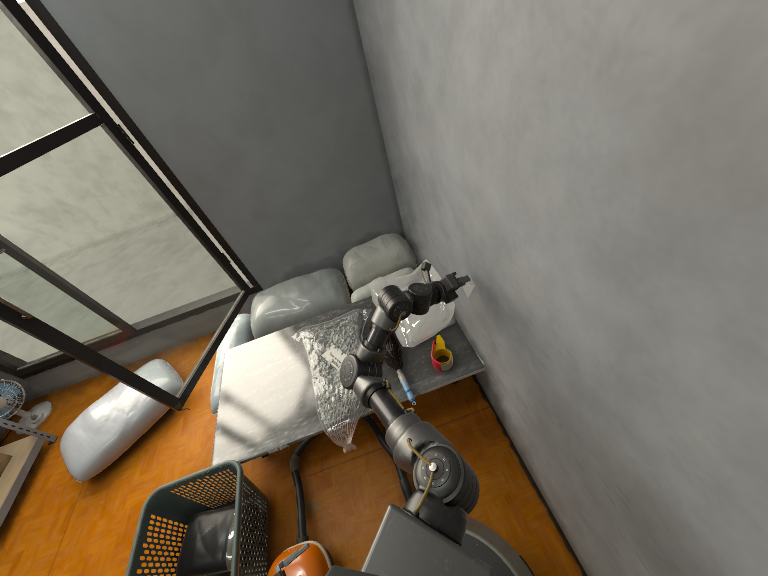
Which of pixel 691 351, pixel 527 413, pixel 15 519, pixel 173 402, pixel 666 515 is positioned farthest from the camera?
pixel 15 519

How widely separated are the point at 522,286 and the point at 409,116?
0.72 metres

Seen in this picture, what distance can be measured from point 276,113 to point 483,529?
180.8 centimetres

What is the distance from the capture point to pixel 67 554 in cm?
137.8

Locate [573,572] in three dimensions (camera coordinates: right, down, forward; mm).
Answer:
(624, 936, 991)

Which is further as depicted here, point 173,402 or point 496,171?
point 173,402

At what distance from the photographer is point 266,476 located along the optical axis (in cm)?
141.0

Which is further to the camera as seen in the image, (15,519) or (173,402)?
(15,519)

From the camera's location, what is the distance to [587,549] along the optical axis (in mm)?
899

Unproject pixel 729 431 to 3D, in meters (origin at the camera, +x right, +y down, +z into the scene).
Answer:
(0.396, 0.164, 0.345)

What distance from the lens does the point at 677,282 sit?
1.117 ft

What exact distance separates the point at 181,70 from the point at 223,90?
15.0 centimetres

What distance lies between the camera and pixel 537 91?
0.44m

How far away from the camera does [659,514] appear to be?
51.8 centimetres

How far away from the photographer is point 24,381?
6.512ft

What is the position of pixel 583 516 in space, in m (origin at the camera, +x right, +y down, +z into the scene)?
(0.556, 0.636, 0.838)

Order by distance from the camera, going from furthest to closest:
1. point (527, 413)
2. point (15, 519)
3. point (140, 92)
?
point (15, 519), point (140, 92), point (527, 413)

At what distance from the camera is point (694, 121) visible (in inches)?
10.70

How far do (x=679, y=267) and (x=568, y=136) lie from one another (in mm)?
215

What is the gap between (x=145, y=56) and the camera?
3.749 feet

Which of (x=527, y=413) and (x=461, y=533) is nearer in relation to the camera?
(x=461, y=533)

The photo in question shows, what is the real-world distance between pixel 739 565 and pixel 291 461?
4.643 feet

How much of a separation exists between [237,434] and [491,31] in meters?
1.56
